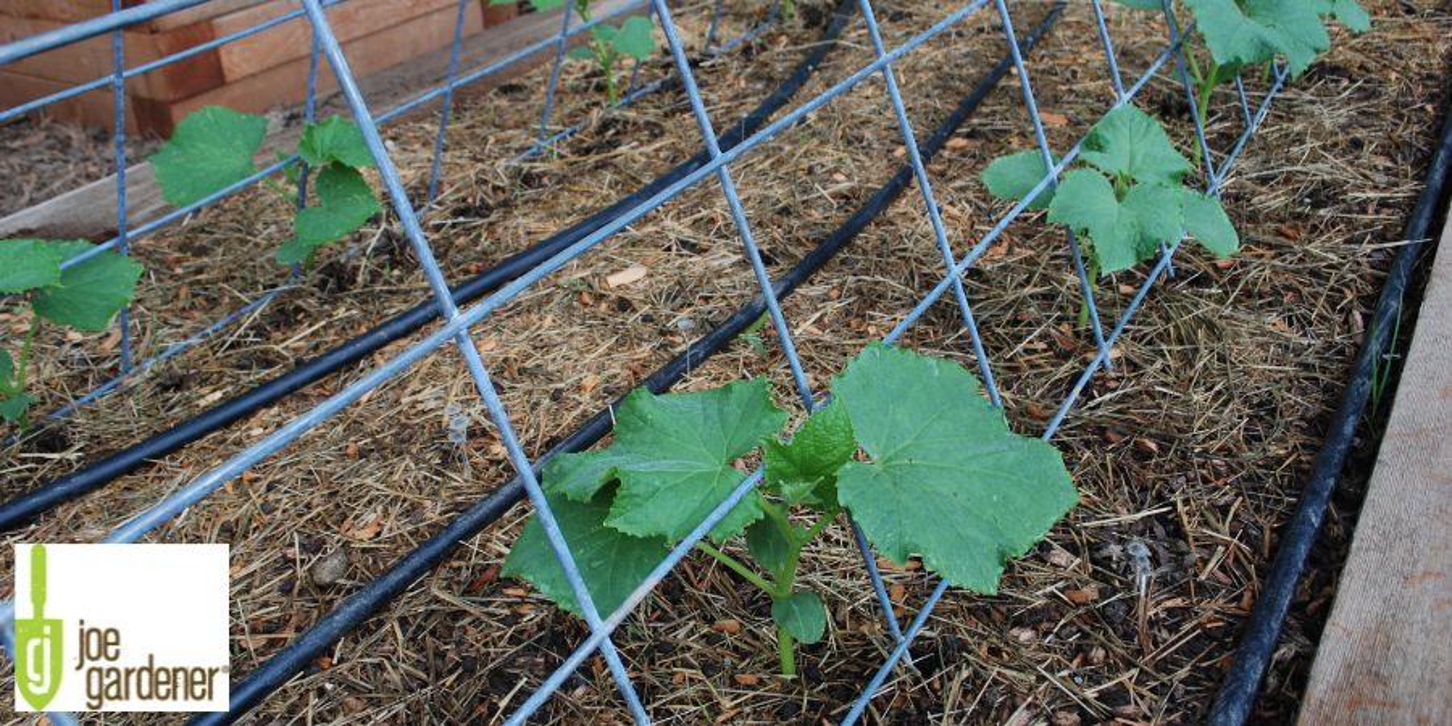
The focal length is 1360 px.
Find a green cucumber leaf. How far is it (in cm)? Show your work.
Position in the image: (942, 470)
Opposite edges: (849, 367), (1020, 554)
Size in pixels = √((1020 - 849)² + (554 - 367)²) = 253 px
Actual size ≈ 11.0 cm
Distance from the camera = focal length · actual size / size in pixels = 1360 · 11.0 / 253 = 59.1 cm
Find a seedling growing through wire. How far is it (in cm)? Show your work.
Position in the image: (818, 475)
Opposite edges: (528, 523), (1060, 460)
Size in pixels = √((1060 - 528)² + (523 - 460)²) = 536 px
Actual size ≈ 23.4 cm
Distance from the camera = focal length · actual size / size in pixels = 1360 · 23.4 / 536 = 59.4 cm
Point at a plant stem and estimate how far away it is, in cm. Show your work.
Position in the image: (25, 368)
Opposite edges: (21, 434), (33, 312)
Size in pixels = √((33 - 21)² + (434 - 312)²) = 123 px
Actual size ≈ 7.7 cm
Distance from the camera = focal length · actual size / size in pixels = 1360 · 7.7 / 123 = 85.1 cm
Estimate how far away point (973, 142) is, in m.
1.120
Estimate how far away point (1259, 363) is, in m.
0.855
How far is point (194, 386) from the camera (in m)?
0.909
